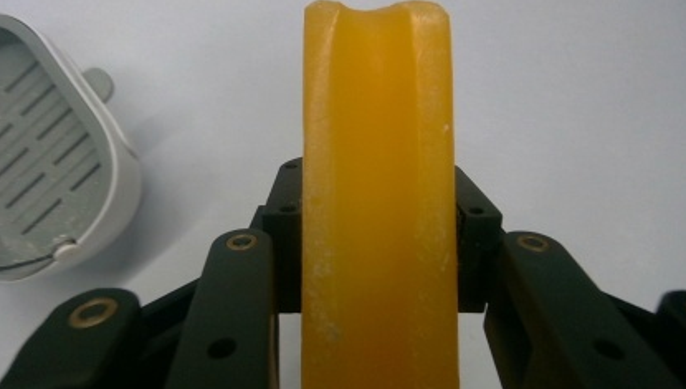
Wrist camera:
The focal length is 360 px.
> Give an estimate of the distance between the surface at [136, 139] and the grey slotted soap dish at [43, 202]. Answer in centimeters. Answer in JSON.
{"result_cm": 6.0}
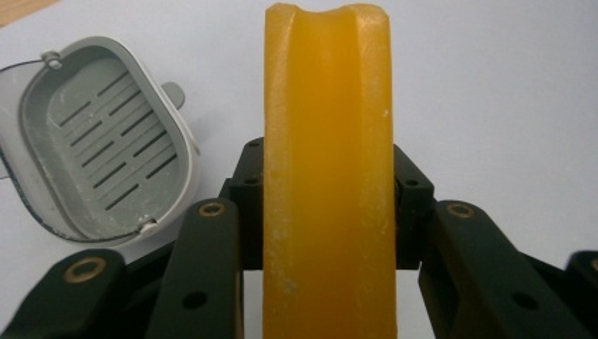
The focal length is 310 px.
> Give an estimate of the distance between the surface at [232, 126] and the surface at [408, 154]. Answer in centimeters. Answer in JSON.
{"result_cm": 13.5}
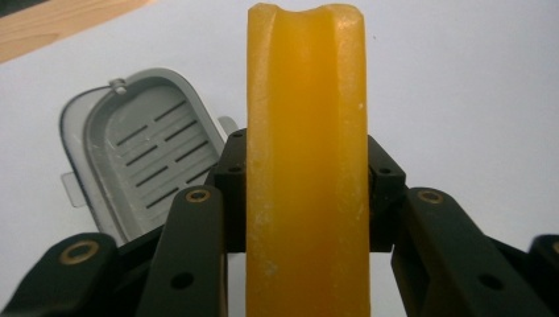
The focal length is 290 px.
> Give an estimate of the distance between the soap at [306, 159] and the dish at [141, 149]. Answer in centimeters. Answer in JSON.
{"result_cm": 15.6}
